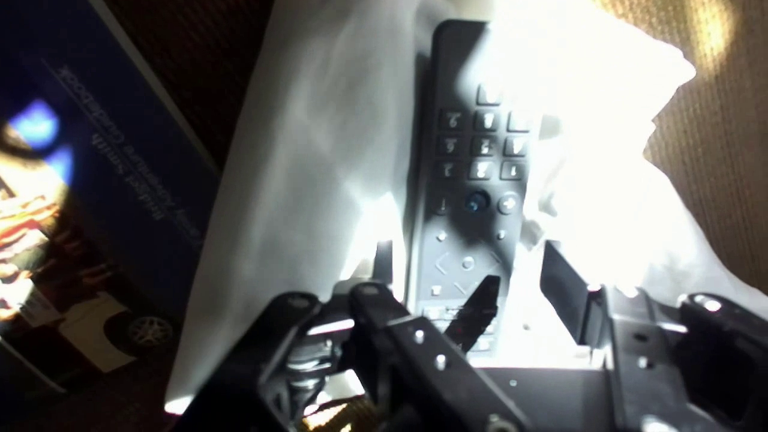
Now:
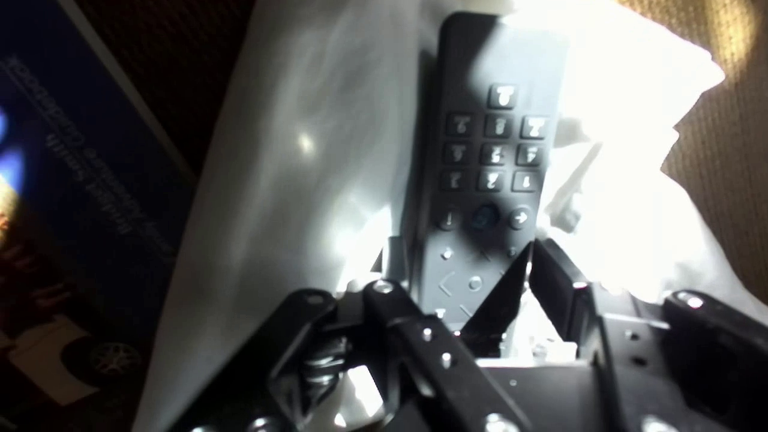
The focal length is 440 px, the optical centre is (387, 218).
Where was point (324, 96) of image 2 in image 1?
[331, 97]
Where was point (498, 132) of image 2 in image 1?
[486, 126]
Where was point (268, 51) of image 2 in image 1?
[282, 58]
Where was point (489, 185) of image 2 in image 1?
[480, 174]
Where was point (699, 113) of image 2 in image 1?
[680, 104]
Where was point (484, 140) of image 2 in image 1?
[474, 133]
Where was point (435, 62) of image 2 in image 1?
[429, 64]
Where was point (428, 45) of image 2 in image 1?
[423, 49]
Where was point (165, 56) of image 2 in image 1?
[192, 63]
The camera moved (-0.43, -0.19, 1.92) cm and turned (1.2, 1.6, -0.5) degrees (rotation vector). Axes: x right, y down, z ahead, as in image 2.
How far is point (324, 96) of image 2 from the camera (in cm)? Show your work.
Same point in image 1: (331, 97)
Lens distortion: small
Corrected for the turn = (331, 97) rotated by (-1.2, -1.6, 0.5) degrees = (320, 106)
Parallax in y = 106 - 96 = 10 px
Pixels from centre = 106 - 218 = -112 px
Depth = (focal length · move down - pixels from centre · move ahead) / parallax = (440 · (-0.19) - (-112) · 1.92) / 10 = (-83.6 - (-215.04)) / 10 = 131.44 / 10 = 13.1 cm
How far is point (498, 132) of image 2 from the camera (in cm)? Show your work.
Same point in image 1: (486, 126)
Lens distortion: small
Corrected for the turn = (486, 126) rotated by (-1.2, -1.6, 0.5) degrees = (474, 137)
Parallax in x = 474 - 498 = -24 px
Pixels from centre = 474 - 387 = 87 px
Depth = (focal length · move right - pixels from centre · move ahead) / parallax = (440 · (-0.43) - 87 · 1.92) / (-24) = (-189.2 - 167.04) / (-24) = -356.24 / (-24) = 14.8 cm
